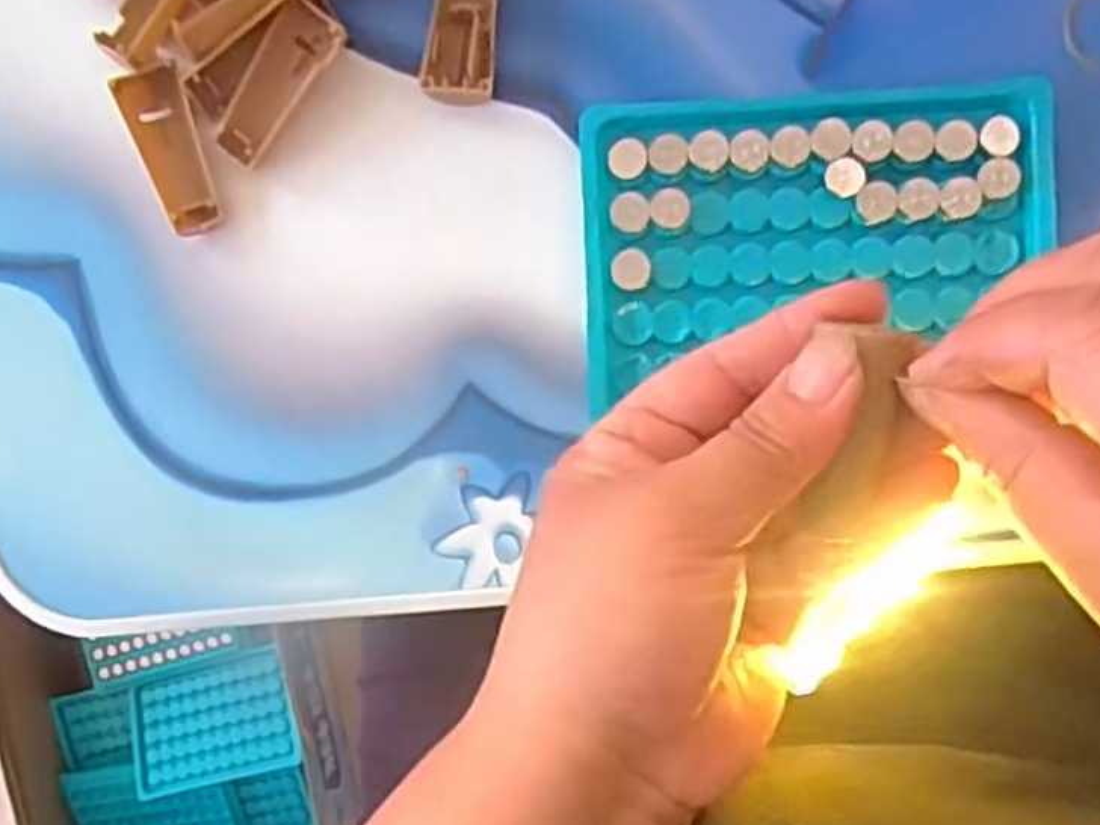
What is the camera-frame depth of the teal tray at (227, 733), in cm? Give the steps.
Edge pixels: (132, 741), (290, 705)
Actual size across the view ~ 12.8 cm
Size in the image = sqrt((290 - 132)**2 + (741 - 705)**2) = 162 px
Focal length ~ 1010 px
Depth = focal length * actual size / size in the image = 1010 * 12.8 / 162 = 79.8 cm
